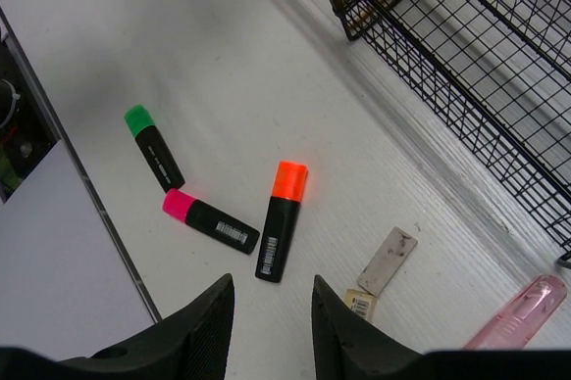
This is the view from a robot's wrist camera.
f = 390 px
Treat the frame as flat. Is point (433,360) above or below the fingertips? Below.
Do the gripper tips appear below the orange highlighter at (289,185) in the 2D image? Yes.
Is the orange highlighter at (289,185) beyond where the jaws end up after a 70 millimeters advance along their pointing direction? Yes.
